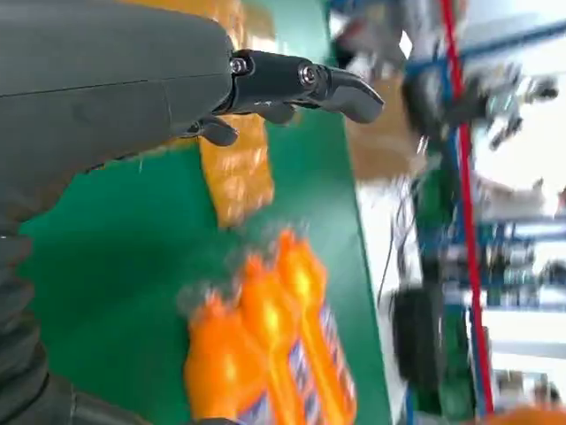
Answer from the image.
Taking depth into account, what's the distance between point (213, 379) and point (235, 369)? 1.9 centimetres.
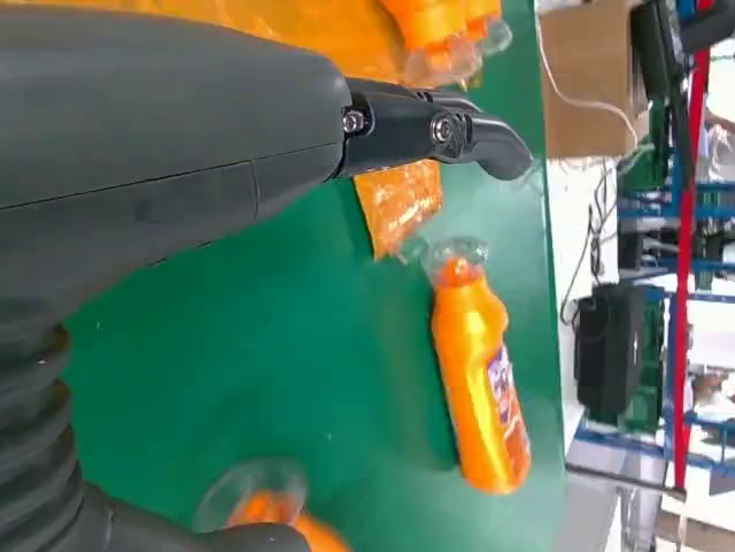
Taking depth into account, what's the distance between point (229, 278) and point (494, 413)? 31.3 centimetres.
